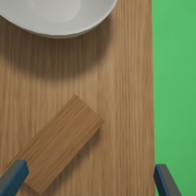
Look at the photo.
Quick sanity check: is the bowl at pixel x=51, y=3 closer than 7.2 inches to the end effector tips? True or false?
false
